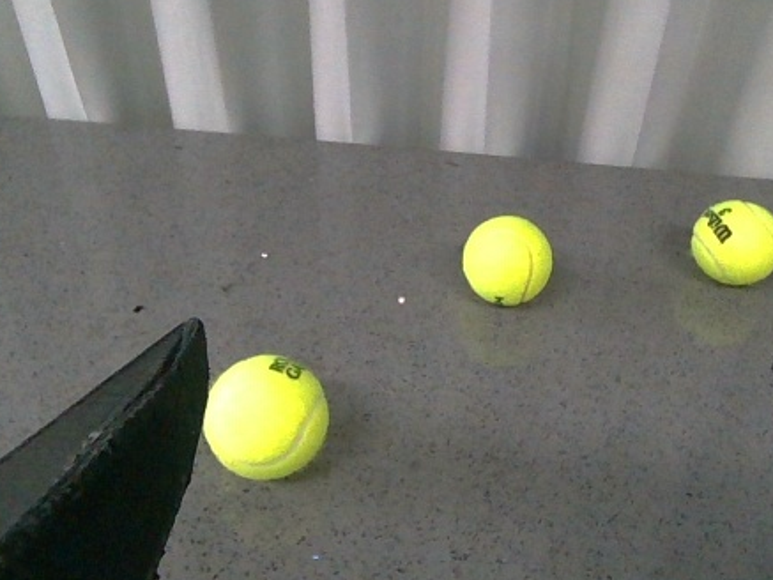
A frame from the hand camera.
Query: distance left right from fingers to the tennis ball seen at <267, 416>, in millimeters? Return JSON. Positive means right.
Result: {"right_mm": -91}
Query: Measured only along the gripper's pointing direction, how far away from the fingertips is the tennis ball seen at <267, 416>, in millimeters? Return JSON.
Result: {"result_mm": 185}
